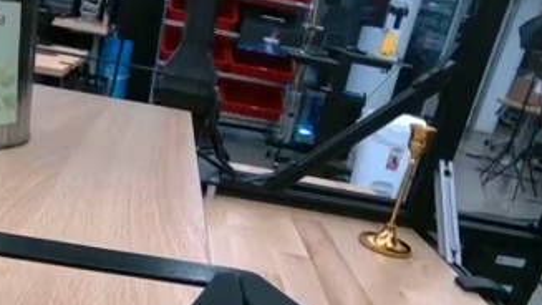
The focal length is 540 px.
**Question:** Find the real distance, not the image one, between the spot at (130, 221) and the spot at (179, 262). (in meters) A rough figure will do. Use a full sentence.
**Answer:** A string stretched from the spot at (130, 221) to the spot at (179, 262) would measure 0.04 m.

**Question:** Is the spot at (208, 201) nearer than 1 m to the camera or not?
**Answer:** Yes.

**Question:** From where this photo was taken, how far away is the spot at (431, 43)? (in meters) A rough figure will do. Use a full sentence.
**Answer:** The depth of the spot at (431, 43) is 5.11 m.

**Question:** How much farther away does the spot at (330, 72) sit than the spot at (130, 221)? (in meters) A rough figure will do. Use a full sentence.
**Answer:** The distance from the camera to the spot at (330, 72) minus the distance to the spot at (130, 221) comes out to 5.05 m.

